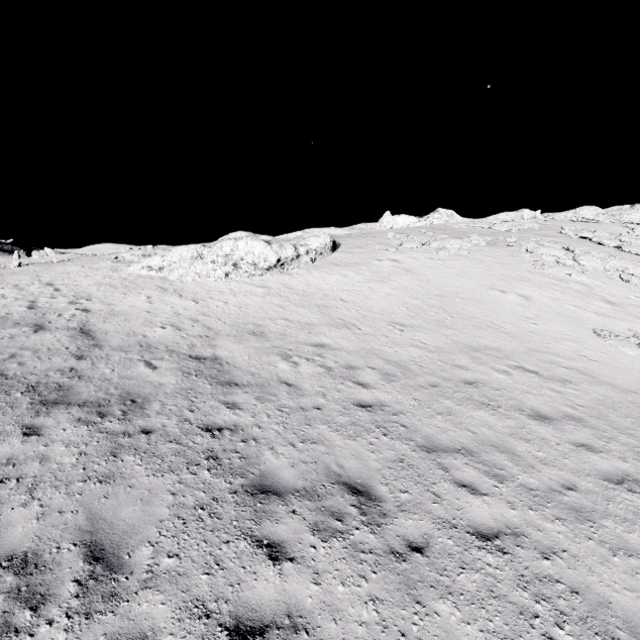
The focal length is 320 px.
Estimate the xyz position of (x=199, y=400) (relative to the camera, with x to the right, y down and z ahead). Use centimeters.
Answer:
(-320, 213, 861)

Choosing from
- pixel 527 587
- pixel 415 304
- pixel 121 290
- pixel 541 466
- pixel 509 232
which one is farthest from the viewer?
pixel 509 232

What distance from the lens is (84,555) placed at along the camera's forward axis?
4.52 m

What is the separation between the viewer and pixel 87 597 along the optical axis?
405 cm

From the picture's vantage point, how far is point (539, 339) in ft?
47.1

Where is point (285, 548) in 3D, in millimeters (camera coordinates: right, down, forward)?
(-529, 3495, 4962)

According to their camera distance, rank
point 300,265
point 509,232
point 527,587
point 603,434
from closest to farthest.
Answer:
point 527,587
point 603,434
point 300,265
point 509,232

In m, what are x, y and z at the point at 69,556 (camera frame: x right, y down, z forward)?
(-3.46, 3.27, 4.49)

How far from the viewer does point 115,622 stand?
383cm

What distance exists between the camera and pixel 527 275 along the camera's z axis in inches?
845

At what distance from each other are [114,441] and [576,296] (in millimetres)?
23076

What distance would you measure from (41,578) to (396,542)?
196 inches

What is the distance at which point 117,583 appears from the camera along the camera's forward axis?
4223mm

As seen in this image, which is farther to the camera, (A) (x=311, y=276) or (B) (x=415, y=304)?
(A) (x=311, y=276)

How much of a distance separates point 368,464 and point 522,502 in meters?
3.05

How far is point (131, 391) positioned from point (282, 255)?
1501 centimetres

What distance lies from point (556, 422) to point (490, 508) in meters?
4.64

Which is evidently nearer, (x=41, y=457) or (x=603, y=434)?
(x=41, y=457)

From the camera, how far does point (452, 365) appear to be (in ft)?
39.1

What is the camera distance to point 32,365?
9.72m

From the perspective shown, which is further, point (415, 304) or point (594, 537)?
point (415, 304)

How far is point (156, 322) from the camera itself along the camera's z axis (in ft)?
47.1

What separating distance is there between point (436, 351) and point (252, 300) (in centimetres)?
1016
